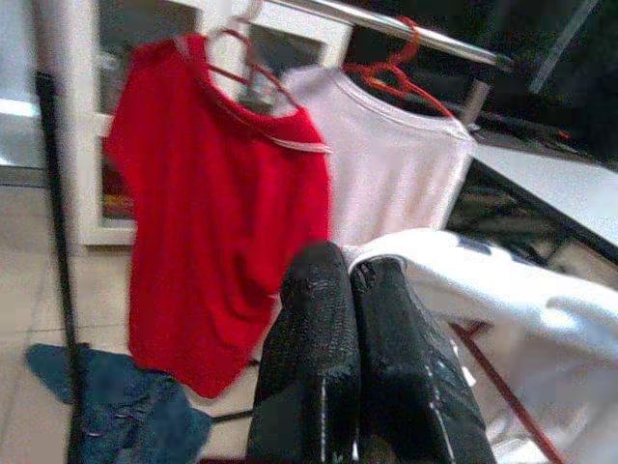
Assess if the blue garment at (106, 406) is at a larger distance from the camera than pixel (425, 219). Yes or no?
yes
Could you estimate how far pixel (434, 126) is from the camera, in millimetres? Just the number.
614
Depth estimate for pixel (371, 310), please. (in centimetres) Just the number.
7
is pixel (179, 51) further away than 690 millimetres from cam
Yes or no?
no
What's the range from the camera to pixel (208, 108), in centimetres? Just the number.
52
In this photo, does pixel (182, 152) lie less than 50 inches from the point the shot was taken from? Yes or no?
yes
